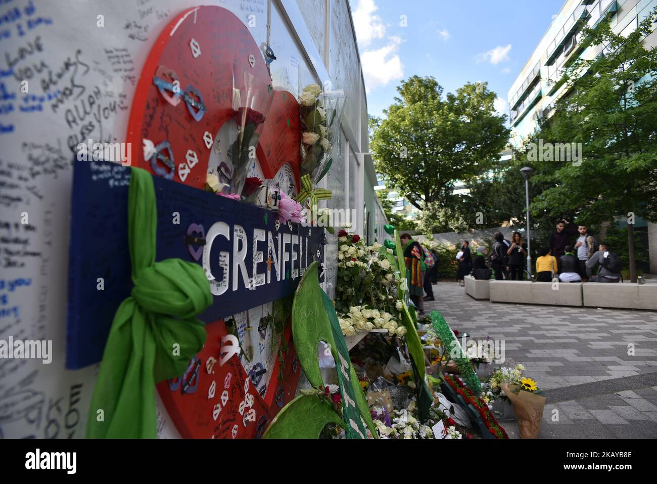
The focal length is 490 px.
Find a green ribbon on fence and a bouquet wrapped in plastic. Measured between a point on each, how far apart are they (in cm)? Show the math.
Green ribbon on fence: at (148, 327), depth ≈ 113.5 cm
Bouquet wrapped in plastic: at (246, 127), depth ≈ 158.8 cm
Gap in the image plane ≈ 58.3 cm
Depth gap = 158.8 − 113.5 = 45.3 cm
Total distance = √(gap in the image plane² + depth gap²) = √(58.3² + 45.3²) = 73.8 cm
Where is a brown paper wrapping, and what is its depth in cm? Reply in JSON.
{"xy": [526, 409], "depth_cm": 295.7}
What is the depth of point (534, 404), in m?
2.934
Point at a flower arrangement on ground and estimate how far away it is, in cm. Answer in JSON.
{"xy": [365, 277], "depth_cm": 315.4}
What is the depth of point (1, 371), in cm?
100.5
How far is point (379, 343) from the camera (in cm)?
356.4
